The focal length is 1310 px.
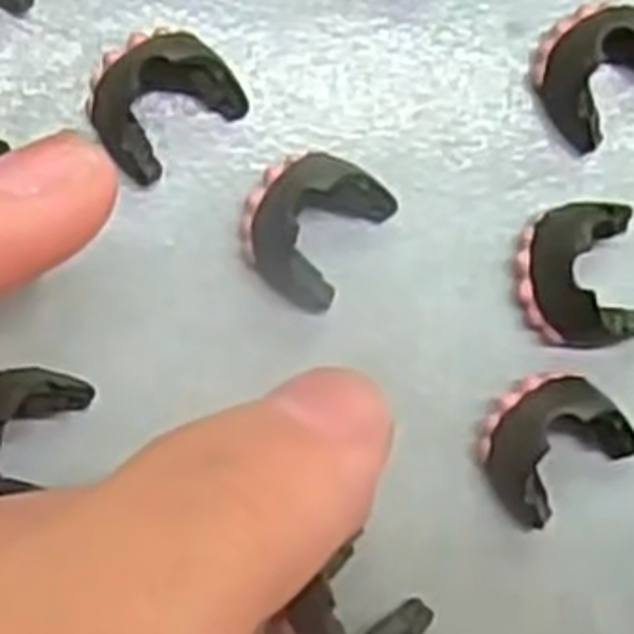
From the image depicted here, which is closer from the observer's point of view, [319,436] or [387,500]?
[319,436]

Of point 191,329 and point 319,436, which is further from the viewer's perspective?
point 191,329

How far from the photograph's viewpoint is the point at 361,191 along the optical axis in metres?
0.14

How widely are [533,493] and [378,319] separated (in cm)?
2.5

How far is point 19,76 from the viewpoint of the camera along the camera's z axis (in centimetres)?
14.2

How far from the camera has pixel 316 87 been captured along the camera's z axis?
0.15m

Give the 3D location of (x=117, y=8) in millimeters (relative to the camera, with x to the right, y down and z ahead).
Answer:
(-22, -34, 143)

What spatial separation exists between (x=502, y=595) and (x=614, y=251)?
0.04m

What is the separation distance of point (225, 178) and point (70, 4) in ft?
0.09

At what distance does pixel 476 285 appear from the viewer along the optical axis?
14.8cm

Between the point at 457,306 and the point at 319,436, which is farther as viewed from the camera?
the point at 457,306

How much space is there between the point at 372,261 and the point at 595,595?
44 millimetres

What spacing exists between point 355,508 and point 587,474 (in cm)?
6.1

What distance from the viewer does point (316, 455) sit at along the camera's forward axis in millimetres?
93

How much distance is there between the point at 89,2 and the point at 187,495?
0.08m

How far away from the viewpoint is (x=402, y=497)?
14.6 cm

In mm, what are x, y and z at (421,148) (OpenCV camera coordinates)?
(12, -19, 148)

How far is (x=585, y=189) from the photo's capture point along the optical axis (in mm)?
151

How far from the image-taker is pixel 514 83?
15.0 centimetres

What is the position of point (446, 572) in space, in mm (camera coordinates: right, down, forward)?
(14, 28, 146)

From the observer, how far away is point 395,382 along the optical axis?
0.480 ft
